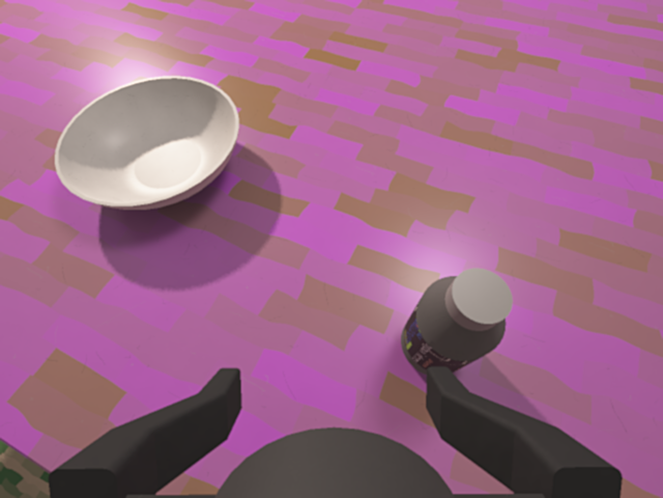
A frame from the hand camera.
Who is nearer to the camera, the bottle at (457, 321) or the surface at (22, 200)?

the bottle at (457, 321)

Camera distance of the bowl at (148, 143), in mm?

369 millimeters

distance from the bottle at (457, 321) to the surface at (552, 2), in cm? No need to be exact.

57 centimeters

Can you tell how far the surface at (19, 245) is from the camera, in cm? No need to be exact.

32 centimeters

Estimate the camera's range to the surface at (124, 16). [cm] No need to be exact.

50 centimeters

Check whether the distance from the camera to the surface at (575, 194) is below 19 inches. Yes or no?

yes

